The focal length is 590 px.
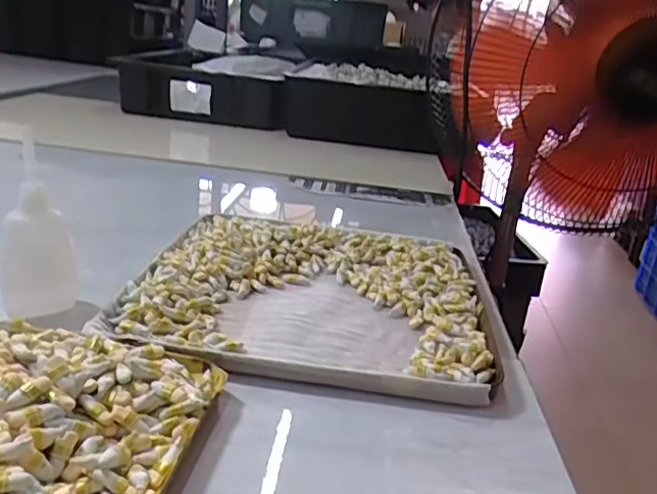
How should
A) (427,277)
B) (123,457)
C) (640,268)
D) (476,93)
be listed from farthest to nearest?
(640,268) → (476,93) → (427,277) → (123,457)

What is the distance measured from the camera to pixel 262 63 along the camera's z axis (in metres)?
1.133

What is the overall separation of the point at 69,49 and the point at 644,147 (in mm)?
1330

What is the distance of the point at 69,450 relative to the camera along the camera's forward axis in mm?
239

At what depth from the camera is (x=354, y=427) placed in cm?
30.0

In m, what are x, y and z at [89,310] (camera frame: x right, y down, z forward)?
(-0.157, 0.042, 0.385)

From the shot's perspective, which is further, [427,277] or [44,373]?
[427,277]

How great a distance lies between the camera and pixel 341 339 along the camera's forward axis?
0.371 meters

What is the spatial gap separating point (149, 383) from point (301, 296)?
15.6 centimetres

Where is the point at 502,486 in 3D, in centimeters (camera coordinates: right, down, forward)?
(7.9, 10.9, 26.8)

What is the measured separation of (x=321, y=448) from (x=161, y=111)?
2.729ft

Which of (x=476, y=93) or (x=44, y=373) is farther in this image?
(x=476, y=93)

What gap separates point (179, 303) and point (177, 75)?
2.250 ft

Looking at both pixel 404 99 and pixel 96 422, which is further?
pixel 404 99

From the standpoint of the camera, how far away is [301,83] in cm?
94.8

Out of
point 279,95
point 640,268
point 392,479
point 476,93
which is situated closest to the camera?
point 392,479

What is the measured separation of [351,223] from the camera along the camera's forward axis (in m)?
0.721

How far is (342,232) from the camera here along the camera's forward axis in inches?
20.45

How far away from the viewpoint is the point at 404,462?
0.915 ft

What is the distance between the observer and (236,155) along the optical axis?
1032mm

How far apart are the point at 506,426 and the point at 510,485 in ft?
0.145

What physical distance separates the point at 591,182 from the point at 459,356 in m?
0.473

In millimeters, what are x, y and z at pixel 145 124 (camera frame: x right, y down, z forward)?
(-317, -213, 1018)
